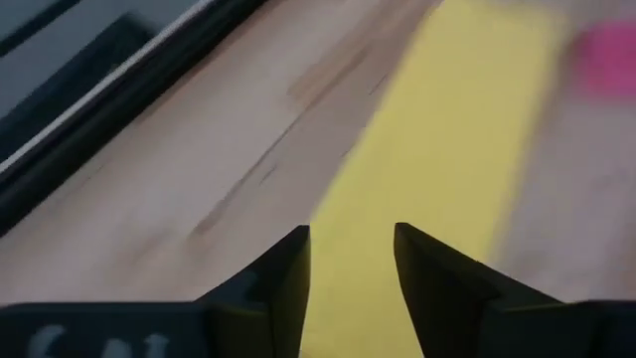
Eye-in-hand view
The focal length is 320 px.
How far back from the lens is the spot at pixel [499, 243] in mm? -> About 209 mm.
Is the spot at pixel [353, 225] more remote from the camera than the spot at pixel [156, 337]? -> Yep.
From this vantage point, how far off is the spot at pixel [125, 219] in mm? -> About 212 mm.
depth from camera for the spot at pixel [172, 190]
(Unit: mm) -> About 219 mm.
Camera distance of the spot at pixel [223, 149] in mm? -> About 229 mm.
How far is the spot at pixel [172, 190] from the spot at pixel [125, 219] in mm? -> About 35 mm.
